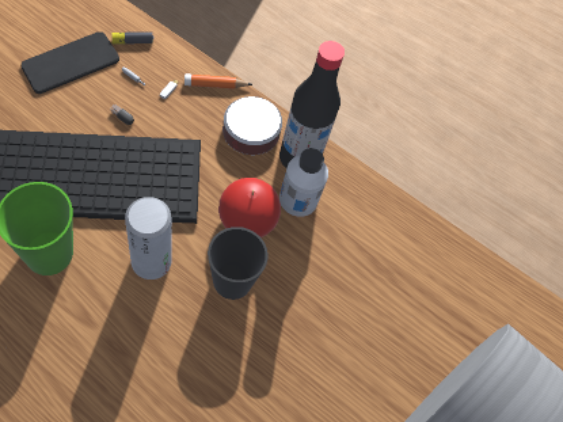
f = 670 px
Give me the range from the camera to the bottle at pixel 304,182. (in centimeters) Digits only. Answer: 86.8
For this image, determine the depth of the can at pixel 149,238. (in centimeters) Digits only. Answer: 75.2
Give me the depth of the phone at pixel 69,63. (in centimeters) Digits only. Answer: 99.8
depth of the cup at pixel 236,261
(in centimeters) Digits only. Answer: 88.2
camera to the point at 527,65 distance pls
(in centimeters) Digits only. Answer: 216.7
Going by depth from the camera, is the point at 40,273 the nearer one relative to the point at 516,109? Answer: yep
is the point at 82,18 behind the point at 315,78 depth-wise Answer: yep
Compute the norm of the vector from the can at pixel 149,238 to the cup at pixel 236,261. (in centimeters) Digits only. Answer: 16.1
